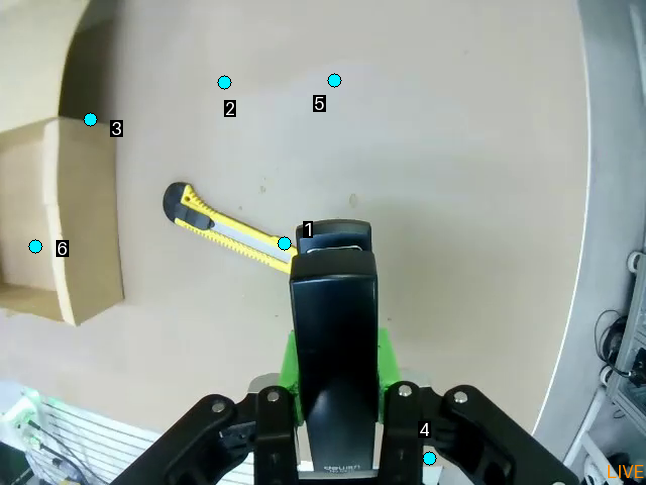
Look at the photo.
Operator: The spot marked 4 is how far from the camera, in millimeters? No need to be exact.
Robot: 333 mm
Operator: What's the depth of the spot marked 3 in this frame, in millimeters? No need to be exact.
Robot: 313 mm
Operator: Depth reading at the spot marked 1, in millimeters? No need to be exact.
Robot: 311 mm
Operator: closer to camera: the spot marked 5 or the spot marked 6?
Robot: the spot marked 5
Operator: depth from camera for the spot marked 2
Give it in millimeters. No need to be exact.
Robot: 293 mm
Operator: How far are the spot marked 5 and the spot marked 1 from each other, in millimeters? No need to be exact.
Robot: 145 mm
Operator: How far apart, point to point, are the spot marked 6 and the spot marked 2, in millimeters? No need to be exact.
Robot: 309 mm
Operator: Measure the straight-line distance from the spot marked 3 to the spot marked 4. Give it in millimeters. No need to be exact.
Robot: 507 mm
